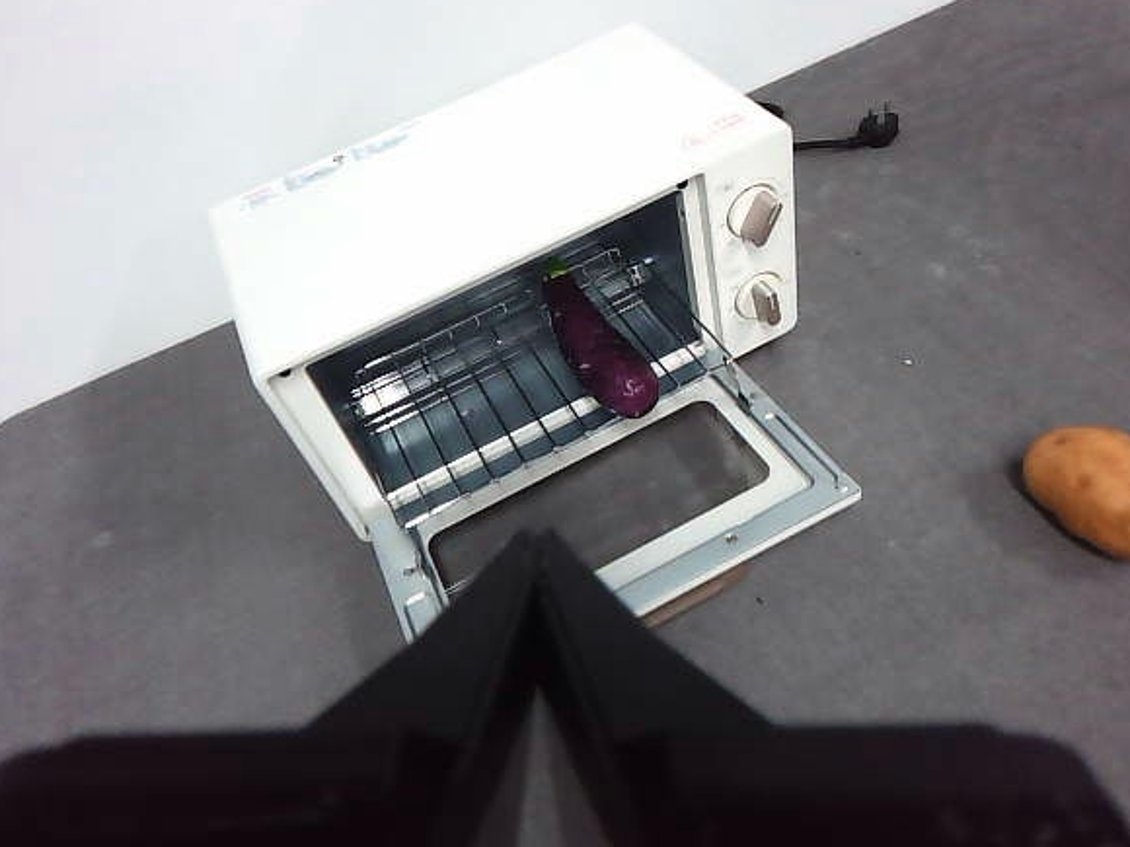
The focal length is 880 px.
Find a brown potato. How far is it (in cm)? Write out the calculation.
Pixel: (1088, 491)
Edge pixels: (1080, 427), (1080, 540)
Size in pixels = 540 - 427 = 113 px
True size ~ 6.6 cm
Depth = focal length * true size / size in pixels = 880 * 6.6 / 113 = 51.4 cm
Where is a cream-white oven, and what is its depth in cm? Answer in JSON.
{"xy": [482, 166], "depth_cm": 59.9}
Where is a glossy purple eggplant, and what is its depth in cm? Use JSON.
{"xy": [599, 347], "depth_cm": 58.3}
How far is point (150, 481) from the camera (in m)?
0.769
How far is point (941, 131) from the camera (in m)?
0.833
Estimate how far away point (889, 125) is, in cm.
83.3
